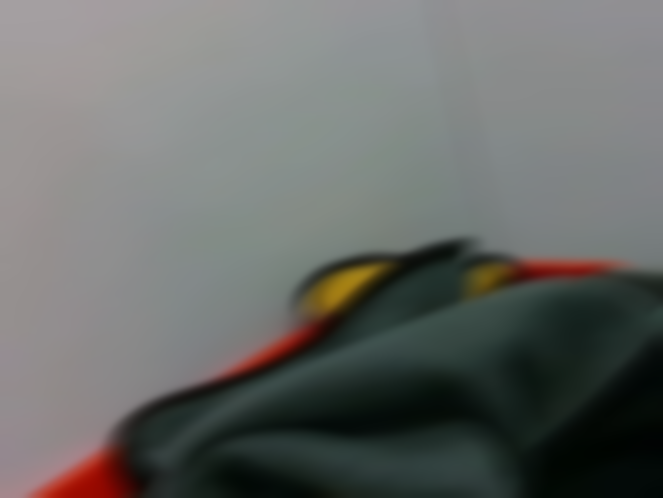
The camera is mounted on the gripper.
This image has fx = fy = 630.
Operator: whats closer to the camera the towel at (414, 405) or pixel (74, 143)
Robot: the towel at (414, 405)
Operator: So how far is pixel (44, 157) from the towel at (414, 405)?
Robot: around 19.3 cm
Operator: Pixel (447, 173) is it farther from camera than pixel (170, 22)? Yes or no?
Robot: yes
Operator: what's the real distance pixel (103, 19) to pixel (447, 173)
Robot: around 23.7 cm
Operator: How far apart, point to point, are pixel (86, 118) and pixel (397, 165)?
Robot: around 19.0 cm
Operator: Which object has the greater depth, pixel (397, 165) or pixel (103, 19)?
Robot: pixel (397, 165)
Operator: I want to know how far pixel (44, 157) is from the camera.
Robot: around 28.3 cm
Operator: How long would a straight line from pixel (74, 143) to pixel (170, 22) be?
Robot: around 7.4 cm
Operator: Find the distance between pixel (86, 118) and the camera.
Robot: around 28.9 cm
